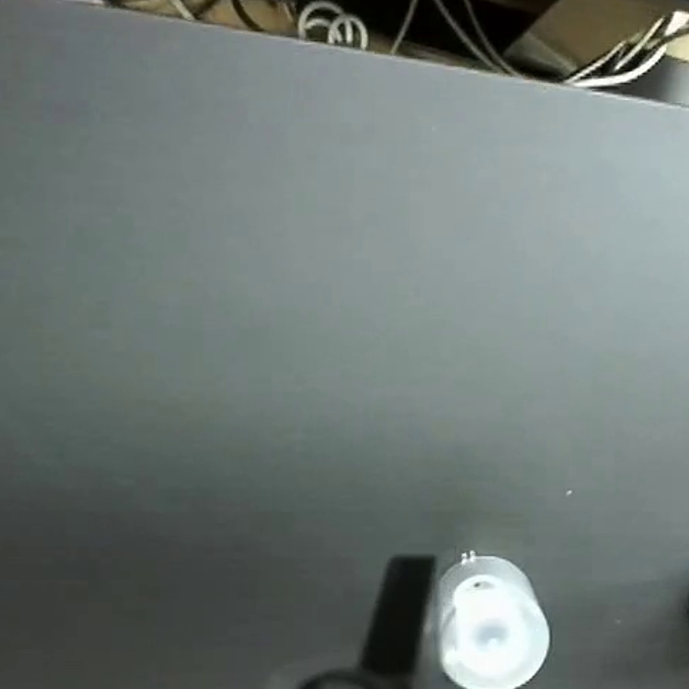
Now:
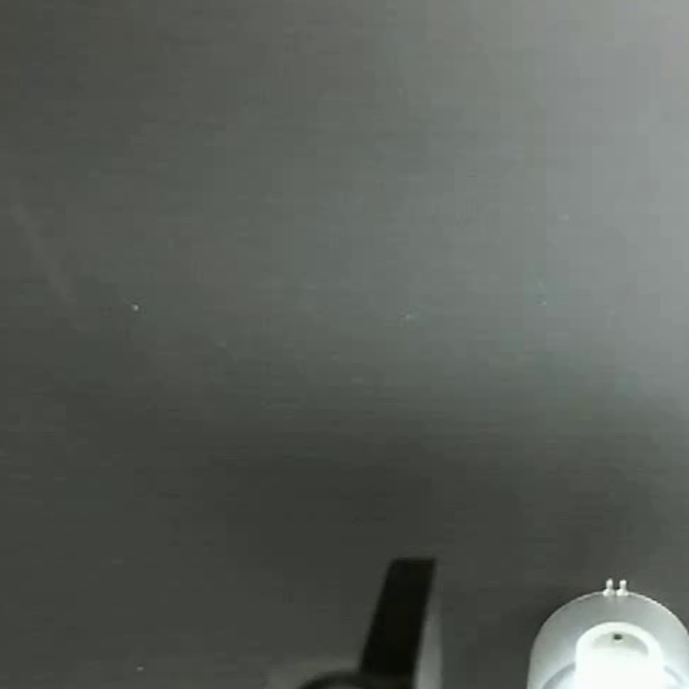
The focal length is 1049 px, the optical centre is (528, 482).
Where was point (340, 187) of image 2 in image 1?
[228, 374]
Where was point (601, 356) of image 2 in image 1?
[415, 425]
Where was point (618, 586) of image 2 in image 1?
[470, 555]
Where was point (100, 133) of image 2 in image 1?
[69, 385]
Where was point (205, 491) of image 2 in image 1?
[196, 581]
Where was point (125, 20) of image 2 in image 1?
[66, 315]
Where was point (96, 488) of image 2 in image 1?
[126, 601]
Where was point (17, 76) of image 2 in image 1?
[7, 366]
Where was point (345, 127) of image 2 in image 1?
[221, 339]
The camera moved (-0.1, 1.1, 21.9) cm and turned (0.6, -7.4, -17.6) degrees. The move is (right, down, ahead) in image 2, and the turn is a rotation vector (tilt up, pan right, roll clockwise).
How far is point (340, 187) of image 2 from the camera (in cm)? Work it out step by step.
Match in image 1: (228, 374)
Lens distortion: small
Corrected for the turn = (228, 374) rotated by (-0.6, 7.4, 17.6) degrees = (412, 325)
Shift in y = 325 - 187 = 138 px
Pixels from centre = 325 - 482 = -157 px
Depth = (focal length * move down - pixels from centre * move ahead) / shift = (1049 * 1.1 - (-157) * 21.9) / 138 = (1153.9 - (-3438.3)) / 138 = 4592.2 / 138 = 33.3 cm
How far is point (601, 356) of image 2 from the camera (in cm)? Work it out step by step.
Match in image 1: (415, 425)
Lens distortion: small
Corrected for the turn = (415, 425) rotated by (-0.6, 7.4, 17.6) degrees = (570, 425)
Shift in y = 425 - 356 = 69 px
Pixels from centre = 425 - 482 = -57 px
Depth = (focal length * move down - pixels from centre * move ahead) / shift = (1049 * 1.1 - (-57) * 21.9) / 69 = (1153.9 - (-1248.3)) / 69 = 2402.2 / 69 = 34.8 cm
